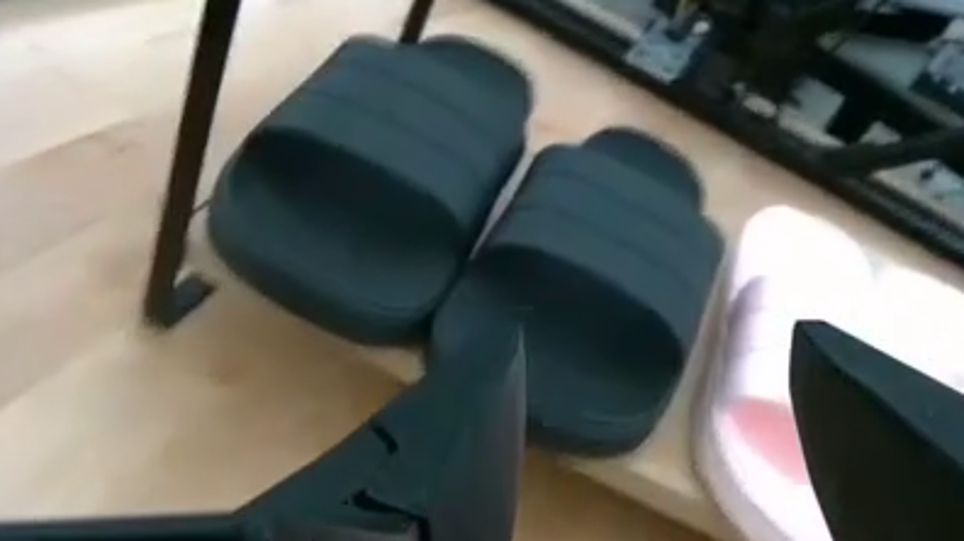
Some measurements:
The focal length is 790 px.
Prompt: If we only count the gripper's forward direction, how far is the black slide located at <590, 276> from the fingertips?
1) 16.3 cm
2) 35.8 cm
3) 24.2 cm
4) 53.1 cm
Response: 1)

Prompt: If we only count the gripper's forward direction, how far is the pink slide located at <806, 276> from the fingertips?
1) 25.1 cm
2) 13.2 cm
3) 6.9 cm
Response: 1)

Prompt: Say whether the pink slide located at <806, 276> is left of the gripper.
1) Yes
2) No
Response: 2)

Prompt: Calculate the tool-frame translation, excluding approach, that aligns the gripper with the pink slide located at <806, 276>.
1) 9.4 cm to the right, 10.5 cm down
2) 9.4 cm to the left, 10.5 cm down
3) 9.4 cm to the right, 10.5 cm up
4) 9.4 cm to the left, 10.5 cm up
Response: 1)

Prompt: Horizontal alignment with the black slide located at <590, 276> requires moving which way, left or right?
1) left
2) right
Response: 1)

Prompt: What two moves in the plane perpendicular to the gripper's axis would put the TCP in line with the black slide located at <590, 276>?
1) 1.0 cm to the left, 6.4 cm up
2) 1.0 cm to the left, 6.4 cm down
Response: 2)

